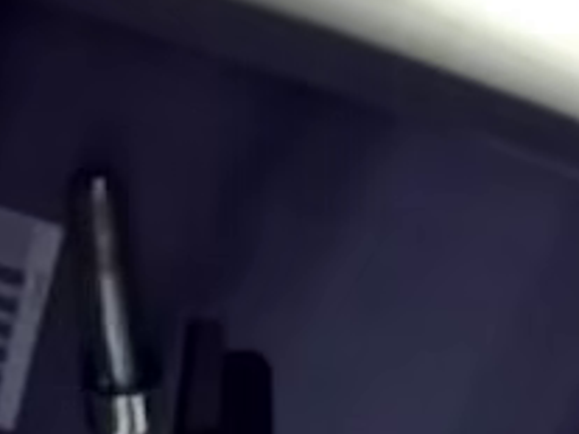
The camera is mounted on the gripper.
the spot at <4, 424> depth estimate: 21.6 cm.
farther from viewpoint the spot at <177, 21> vs the spot at <65, 278>: The spot at <65, 278>.
viewer distance to the spot at <527, 110>: 18.3 cm.
camera range to the spot at <401, 138>: 18.7 cm.
Euclidean the spot at <401, 138>–the spot at <4, 424>: 10.1 cm.
the spot at <482, 365> camera range: 20.5 cm.
the spot at <392, 158> depth estimate: 18.9 cm.
the spot at <177, 21> distance from the spot at <482, 365>: 9.1 cm.
